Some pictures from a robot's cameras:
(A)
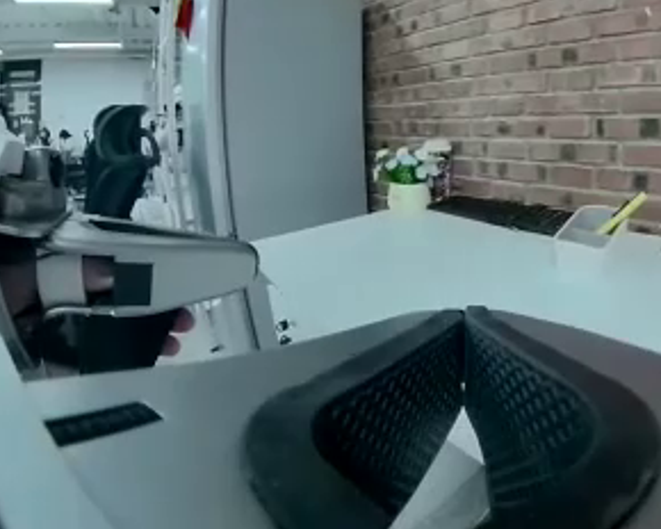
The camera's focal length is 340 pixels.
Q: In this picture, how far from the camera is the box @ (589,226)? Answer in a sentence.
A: The box @ (589,226) is at a depth of 48.8cm.
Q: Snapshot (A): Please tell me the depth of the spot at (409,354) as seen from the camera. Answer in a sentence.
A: The spot at (409,354) has a depth from the camera of 9.0cm.
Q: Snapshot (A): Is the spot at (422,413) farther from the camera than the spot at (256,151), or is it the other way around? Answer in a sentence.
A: Of the spot at (422,413) and the spot at (256,151), the more remote from the camera is the spot at (256,151).
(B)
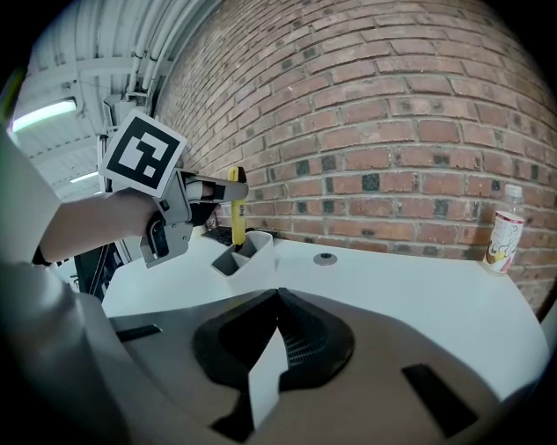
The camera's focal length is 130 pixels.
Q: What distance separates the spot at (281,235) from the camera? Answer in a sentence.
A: Along the camera's viewing axis, the spot at (281,235) is 48.5cm out.
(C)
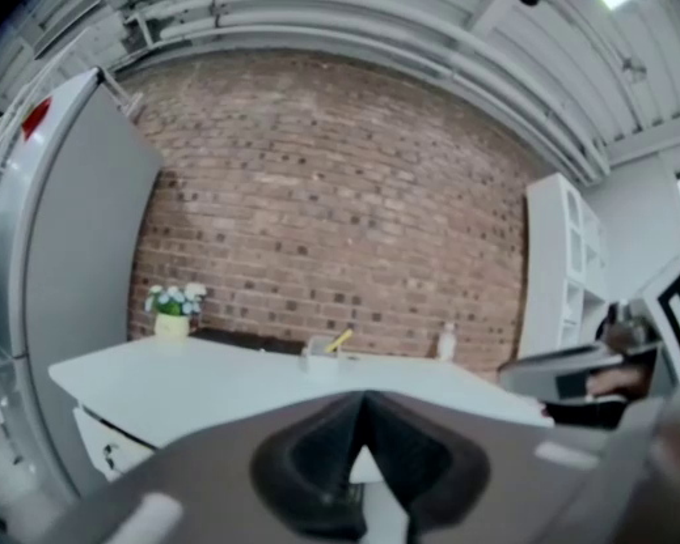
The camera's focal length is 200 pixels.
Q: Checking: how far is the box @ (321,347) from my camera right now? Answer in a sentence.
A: The z-distance from the camera to the box @ (321,347) is 62.0cm.
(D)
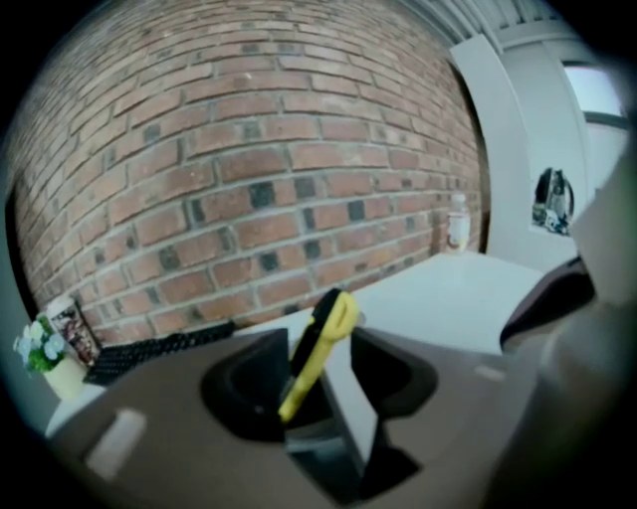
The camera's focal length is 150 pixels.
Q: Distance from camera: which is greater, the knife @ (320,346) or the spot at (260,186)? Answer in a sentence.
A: Checking the knife @ (320,346) against the spot at (260,186), the farther from the camera turns out to be the spot at (260,186).
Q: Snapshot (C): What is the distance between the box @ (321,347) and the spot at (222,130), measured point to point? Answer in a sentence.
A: The real-world distance between the box @ (321,347) and the spot at (222,130) is approximately 111.6cm.
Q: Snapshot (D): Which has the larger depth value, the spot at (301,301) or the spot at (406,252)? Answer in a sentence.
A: As for the spot at (301,301) and the spot at (406,252), the farther away is the spot at (406,252).
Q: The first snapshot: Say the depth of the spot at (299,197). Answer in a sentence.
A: Along the camera's viewing axis, the spot at (299,197) is 115.3cm out.
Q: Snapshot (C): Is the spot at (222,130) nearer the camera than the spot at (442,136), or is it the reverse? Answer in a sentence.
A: Depth-wise, of the spot at (222,130) and the spot at (442,136), the nearer is the spot at (222,130).
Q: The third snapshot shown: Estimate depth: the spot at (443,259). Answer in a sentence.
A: Measured from the camera, the spot at (443,259) is 88.9cm away.
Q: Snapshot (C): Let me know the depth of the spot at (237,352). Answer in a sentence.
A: Along the camera's viewing axis, the spot at (237,352) is 58.5cm out.
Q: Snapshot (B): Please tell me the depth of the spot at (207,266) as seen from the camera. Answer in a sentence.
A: The distance from the camera to the spot at (207,266) is 35.6cm.
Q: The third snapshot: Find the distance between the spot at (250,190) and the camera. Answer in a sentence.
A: Seen from the camera, the spot at (250,190) lies at a depth of 81.3cm.
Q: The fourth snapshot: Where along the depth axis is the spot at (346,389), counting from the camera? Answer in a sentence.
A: The range from the camera to the spot at (346,389) is 13.3cm.
